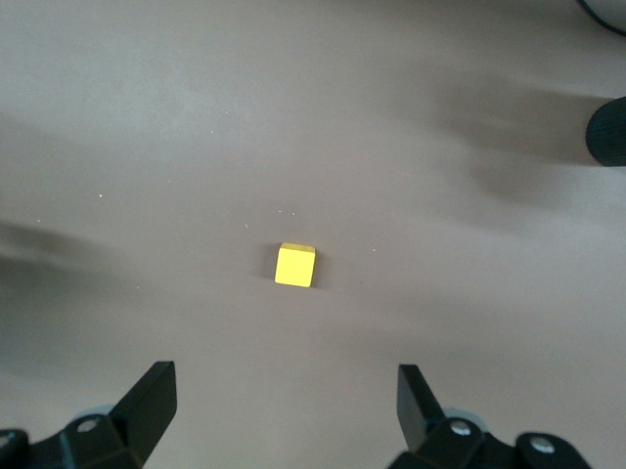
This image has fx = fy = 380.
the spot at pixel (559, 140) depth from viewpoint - 21.3 inches
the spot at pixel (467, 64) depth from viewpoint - 20.7 inches
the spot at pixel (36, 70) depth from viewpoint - 20.9 inches
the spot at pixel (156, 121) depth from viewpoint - 21.2 inches
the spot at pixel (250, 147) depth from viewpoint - 21.4 inches
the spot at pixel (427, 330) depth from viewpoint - 23.0 inches
